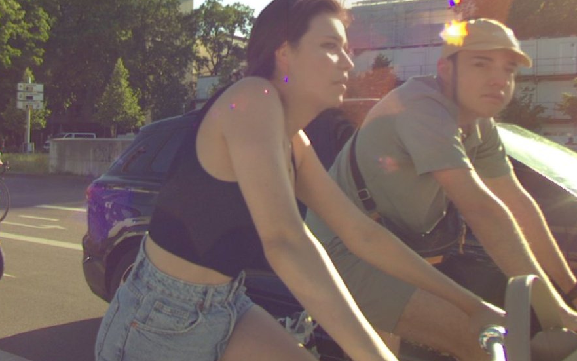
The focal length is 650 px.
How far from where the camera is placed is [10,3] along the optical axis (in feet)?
200

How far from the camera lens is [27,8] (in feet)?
222

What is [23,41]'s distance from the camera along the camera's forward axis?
6168cm

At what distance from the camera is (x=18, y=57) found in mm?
59477

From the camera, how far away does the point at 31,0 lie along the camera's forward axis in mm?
66368

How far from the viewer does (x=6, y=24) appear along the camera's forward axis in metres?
60.5

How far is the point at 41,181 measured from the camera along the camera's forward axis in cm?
1768

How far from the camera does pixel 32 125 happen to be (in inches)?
1769
